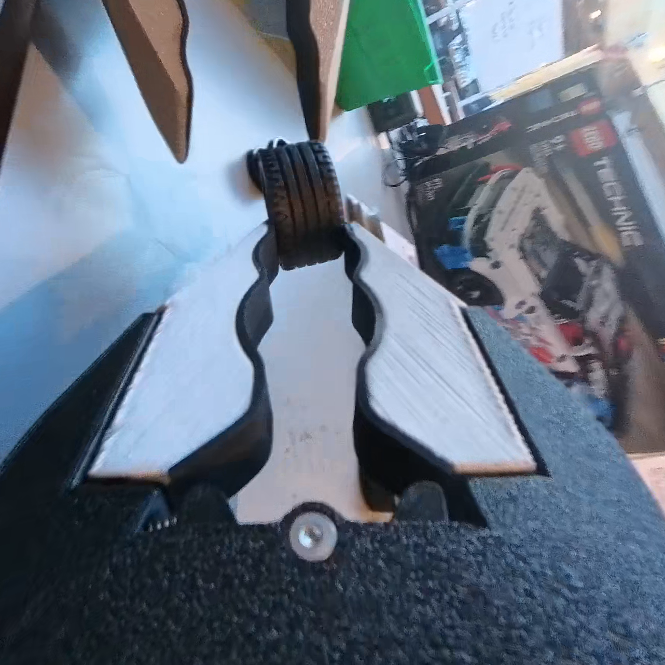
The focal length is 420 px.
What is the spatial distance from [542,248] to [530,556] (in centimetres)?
52.5

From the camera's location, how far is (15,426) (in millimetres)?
113

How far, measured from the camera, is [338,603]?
0.052m

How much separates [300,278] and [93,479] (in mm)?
212

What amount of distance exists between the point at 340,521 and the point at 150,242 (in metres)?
0.141

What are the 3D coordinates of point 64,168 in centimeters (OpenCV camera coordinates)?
(-9.2, -5.7, 13.2)

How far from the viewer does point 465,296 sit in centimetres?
54.4

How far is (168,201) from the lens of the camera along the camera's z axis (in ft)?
0.570

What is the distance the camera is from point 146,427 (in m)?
0.071

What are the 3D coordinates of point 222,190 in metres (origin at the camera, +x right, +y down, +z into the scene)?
(-0.058, -0.077, 0.209)

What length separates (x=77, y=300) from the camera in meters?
0.131

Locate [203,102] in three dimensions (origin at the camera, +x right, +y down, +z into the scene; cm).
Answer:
(-7.0, -12.6, 20.6)

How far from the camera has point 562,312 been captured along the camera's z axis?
49.0cm

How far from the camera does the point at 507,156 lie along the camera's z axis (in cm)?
54.2

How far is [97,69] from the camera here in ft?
0.489
